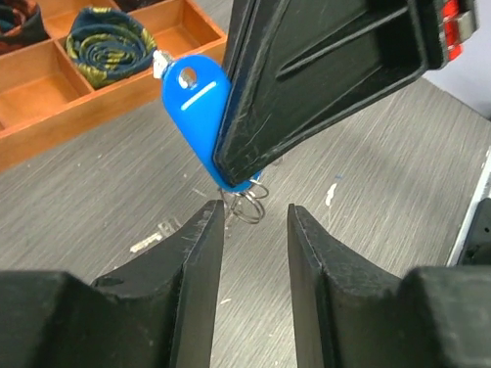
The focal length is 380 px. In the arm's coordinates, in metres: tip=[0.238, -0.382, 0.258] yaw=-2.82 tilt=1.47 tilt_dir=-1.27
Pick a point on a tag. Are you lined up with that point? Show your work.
Tag: pixel (198, 116)
Going straight down, the gripper lands at: (253, 209)
Gap right in the image ~ -0.027 m
Gap up in the image ~ 0.009 m
Image right, in the arm's axes = (cos(yaw), sin(yaw)) = (cos(-2.82), sin(-2.82)) = (-0.949, -0.316)
Image up, in the arm's axes = (-sin(yaw), cos(yaw)) = (0.316, -0.949)
Move = gap right * image right + gap up * image up = -0.027 * (-0.949, -0.316) + 0.009 * (0.316, -0.949) = (0.028, 0.000) m
New position = tip + move = (0.238, -0.382) + (0.028, 0.000) = (0.266, -0.382) m
Distance to move = sqrt(0.028**2 + 0.000**2) = 0.028 m
Lined up (within 0.02 m)? 0.028 >= 0.02, so no
